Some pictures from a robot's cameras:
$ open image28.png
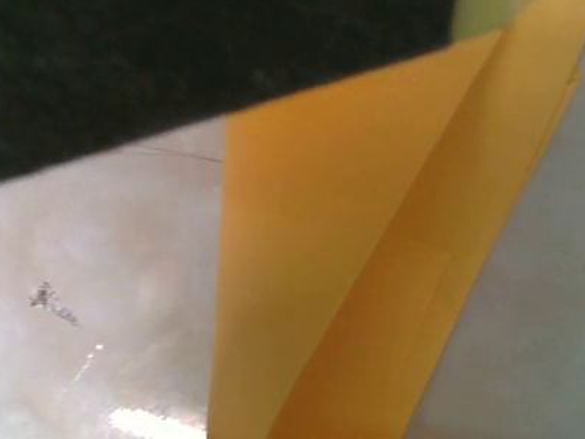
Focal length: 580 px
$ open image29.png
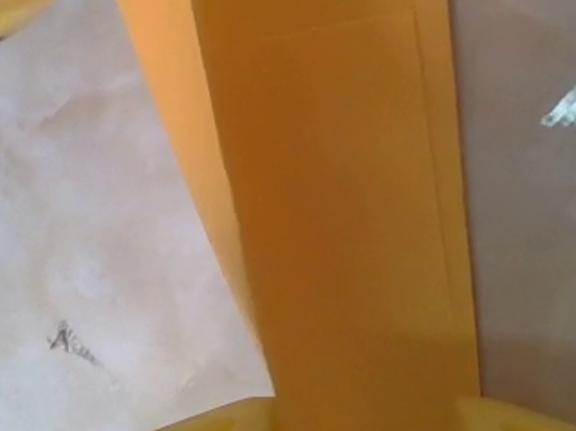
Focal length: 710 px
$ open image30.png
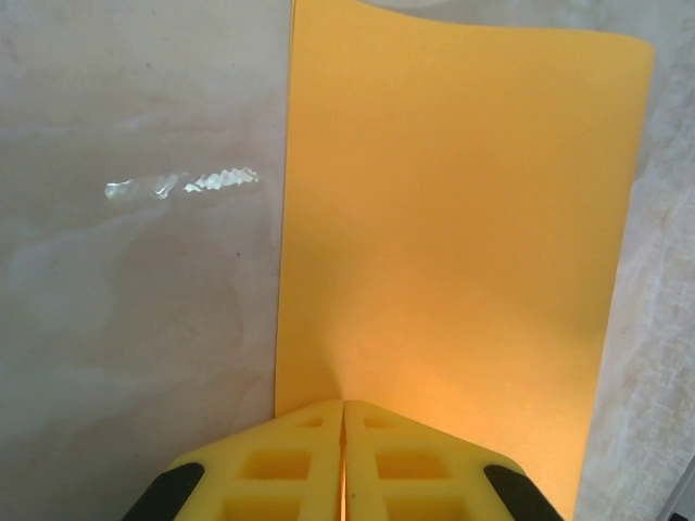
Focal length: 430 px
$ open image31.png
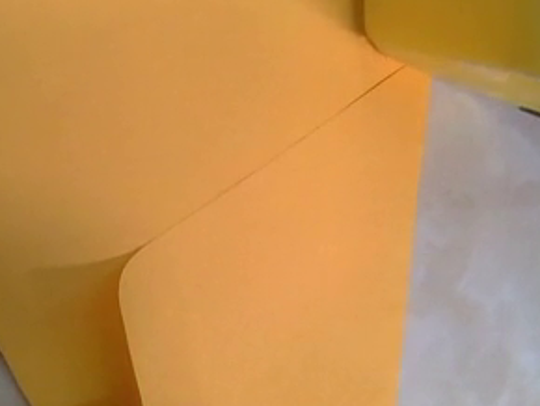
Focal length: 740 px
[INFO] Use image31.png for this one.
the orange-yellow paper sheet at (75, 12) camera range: 0.091 m
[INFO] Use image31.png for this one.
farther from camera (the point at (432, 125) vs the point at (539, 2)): the point at (432, 125)
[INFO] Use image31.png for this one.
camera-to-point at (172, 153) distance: 0.100 m
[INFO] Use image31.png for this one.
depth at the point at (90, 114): 0.092 m
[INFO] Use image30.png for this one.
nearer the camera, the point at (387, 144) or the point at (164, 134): the point at (164, 134)
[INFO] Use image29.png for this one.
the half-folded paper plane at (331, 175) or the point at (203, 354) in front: the half-folded paper plane at (331, 175)
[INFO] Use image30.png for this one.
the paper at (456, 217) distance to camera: 0.106 m
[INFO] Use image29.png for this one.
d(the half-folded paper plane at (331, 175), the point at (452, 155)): 0.015 m
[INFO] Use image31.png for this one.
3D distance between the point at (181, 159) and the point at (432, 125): 0.056 m
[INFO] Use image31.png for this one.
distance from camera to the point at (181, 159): 0.101 m
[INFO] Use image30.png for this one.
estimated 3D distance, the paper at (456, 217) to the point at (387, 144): 0.029 m
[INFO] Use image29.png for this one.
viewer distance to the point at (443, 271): 0.087 m
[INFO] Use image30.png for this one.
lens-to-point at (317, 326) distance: 0.087 m
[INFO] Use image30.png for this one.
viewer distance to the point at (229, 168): 0.069 m
